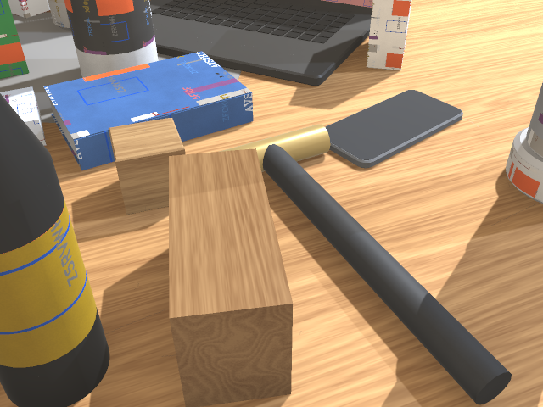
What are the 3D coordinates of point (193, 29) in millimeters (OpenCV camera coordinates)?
(-102, -228, 724)

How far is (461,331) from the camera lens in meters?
0.313

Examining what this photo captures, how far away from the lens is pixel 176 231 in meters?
0.309

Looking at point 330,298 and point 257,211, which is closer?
point 257,211

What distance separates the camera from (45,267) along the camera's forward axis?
0.253 metres

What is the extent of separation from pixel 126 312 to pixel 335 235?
0.491ft

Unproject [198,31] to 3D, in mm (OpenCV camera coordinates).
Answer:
(-94, -222, 717)

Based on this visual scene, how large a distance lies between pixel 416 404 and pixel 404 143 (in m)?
0.263

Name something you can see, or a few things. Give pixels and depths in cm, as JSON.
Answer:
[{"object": "cube", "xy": [145, 162], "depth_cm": 41.6}, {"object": "block", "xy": [226, 281], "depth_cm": 27.7}]

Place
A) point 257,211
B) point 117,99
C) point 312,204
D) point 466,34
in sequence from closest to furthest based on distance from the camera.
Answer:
1. point 257,211
2. point 312,204
3. point 117,99
4. point 466,34

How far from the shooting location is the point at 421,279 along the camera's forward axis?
381 millimetres

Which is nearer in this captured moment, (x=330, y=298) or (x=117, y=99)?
(x=330, y=298)

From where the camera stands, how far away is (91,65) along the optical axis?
1.975 feet

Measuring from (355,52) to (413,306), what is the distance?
43.8cm

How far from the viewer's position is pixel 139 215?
17.28 inches

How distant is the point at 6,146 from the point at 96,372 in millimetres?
148

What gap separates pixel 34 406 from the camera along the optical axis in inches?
11.84

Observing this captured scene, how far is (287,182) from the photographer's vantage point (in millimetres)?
439
